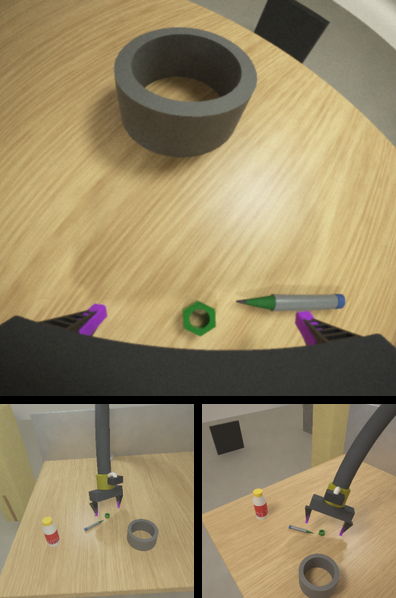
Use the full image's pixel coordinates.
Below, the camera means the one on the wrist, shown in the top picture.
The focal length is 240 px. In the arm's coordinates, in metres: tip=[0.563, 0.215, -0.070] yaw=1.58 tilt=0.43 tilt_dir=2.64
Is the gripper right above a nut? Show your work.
Nut: at (203, 327)
Spot straight below the gripper: (192, 313)
Offset right in the picture ≈ 0.006 m
Offset up in the picture ≈ -0.007 m
Picture right, in the arm's axes = (cos(yaw), sin(yaw)) = (cos(1.58), sin(1.58)) = (-0.009, 1.000)
Picture up, in the arm's axes = (-sin(yaw), cos(yaw)) = (-1.000, -0.009)
Move = offset right * picture right + offset up * picture up = 0.006 * (-0.009, 1.000) + (-0.007) * (-1.000, -0.009) = (0.007, 0.006) m
Goal = tip + move = (0.563, 0.215) + (0.007, 0.006) = (0.570, 0.221) m
Distance to move = sqrt(0.007^2 + 0.006^2) = 0.009 m
Lined up (within 0.02 m)? 0.009 < 0.02, so yes
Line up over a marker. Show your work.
Marker: at (296, 302)
Spot straight below the gripper: (192, 313)
Offset right in the picture ≈ 0.068 m
Offset up in the picture ≈ 0.006 m
Picture right, in the arm's axes = (cos(yaw), sin(yaw)) = (cos(1.58), sin(1.58)) = (-0.009, 1.000)
Picture up, in the arm's axes = (-sin(yaw), cos(yaw)) = (-1.000, -0.009)
Move = offset right * picture right + offset up * picture up = 0.068 * (-0.009, 1.000) + 0.006 * (-1.000, -0.009) = (-0.007, 0.068) m
Goal = tip + move = (0.563, 0.215) + (-0.007, 0.068) = (0.556, 0.283) m
Distance to move = sqrt((-0.007)^2 + 0.068^2) = 0.068 m
Lined up before moving (within 0.02 m)? 0.068 >= 0.02, so no
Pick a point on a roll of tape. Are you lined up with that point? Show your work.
Roll of tape: at (177, 118)
Spot straight below the gripper: (192, 313)
Offset right in the picture ≈ -0.019 m
Offset up in the picture ≈ 0.107 m
Picture right, in the arm's axes = (cos(yaw), sin(yaw)) = (cos(1.58), sin(1.58)) = (-0.009, 1.000)
Picture up, in the arm's axes = (-sin(yaw), cos(yaw)) = (-1.000, -0.009)
Move = offset right * picture right + offset up * picture up = -0.019 * (-0.009, 1.000) + 0.107 * (-1.000, -0.009) = (-0.107, -0.020) m
Goal = tip + move = (0.563, 0.215) + (-0.107, -0.020) = (0.456, 0.195) m
Distance to move = sqrt((-0.107)^2 + (-0.020)^2) = 0.109 m
Lined up (within 0.02 m)? 0.109 >= 0.02, so no
